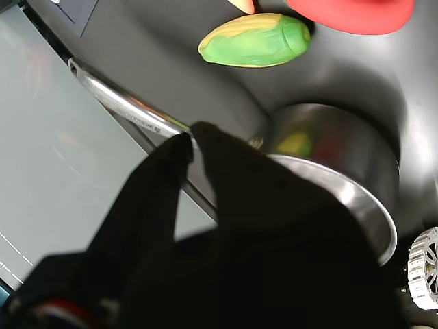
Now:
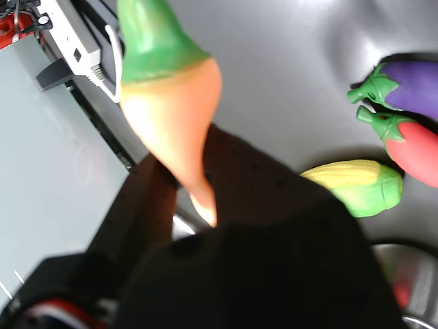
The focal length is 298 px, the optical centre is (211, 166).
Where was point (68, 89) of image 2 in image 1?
[21, 9]
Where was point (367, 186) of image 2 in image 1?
[266, 31]
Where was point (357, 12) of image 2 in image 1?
out of view
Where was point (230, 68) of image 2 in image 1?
out of view
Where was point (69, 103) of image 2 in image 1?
[22, 23]
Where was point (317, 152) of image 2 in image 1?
[225, 13]
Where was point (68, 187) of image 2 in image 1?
[21, 95]
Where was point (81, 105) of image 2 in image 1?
[33, 21]
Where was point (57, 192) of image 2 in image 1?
[12, 101]
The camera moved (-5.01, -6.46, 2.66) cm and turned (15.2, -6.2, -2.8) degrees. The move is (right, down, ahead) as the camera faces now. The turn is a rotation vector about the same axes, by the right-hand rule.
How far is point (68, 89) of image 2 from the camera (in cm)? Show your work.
In image 1: (21, 9)
Lens distortion: too large to triangulate
Depth ≈ 52.0 cm
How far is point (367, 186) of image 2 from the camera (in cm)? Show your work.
In image 1: (266, 31)
Lens distortion: too large to triangulate
Depth ≈ 21.1 cm
